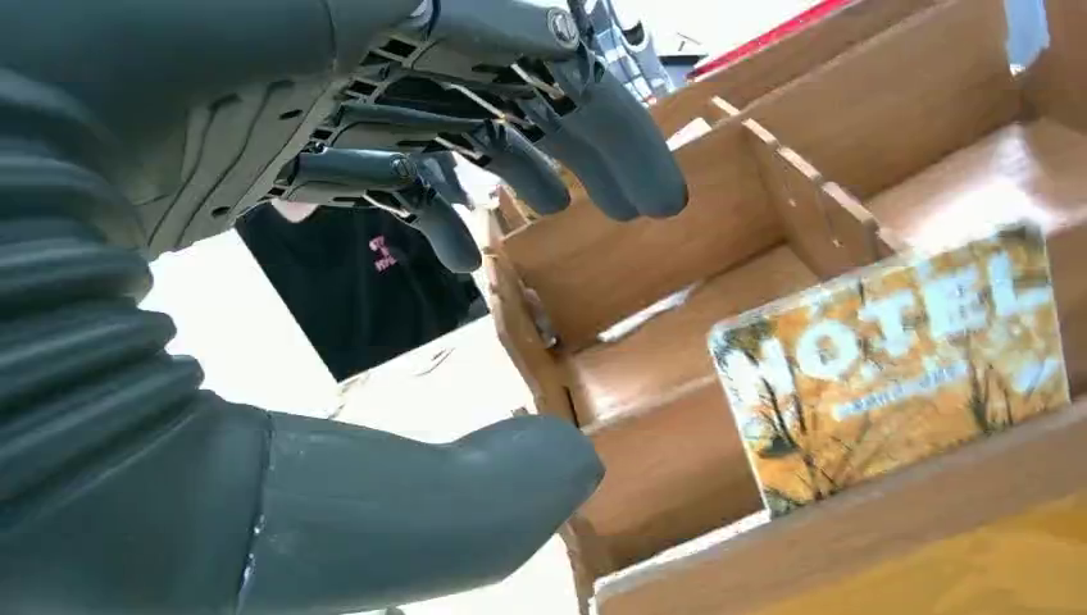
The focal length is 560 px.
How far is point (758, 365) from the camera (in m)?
0.094
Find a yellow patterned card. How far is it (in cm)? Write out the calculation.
Pixel: (892, 364)
Edge pixels: (738, 422), (1054, 306)
Size in the image = √((1054 − 738)² + (422 − 306)²) = 337 px
Actual size ≈ 5.4 cm
Distance from the camera = focal length × actual size / size in the image = 560 × 5.4 / 337 = 9.0 cm
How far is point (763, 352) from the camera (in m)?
0.094
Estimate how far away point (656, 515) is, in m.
0.138
